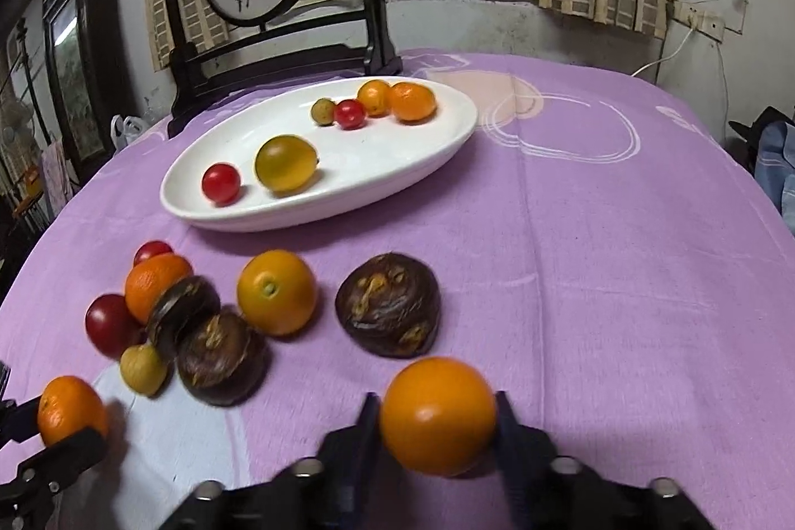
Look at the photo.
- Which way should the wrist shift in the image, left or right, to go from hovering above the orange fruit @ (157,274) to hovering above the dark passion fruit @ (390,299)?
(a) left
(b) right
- b
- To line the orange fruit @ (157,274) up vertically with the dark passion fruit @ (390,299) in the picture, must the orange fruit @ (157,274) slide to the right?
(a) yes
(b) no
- a
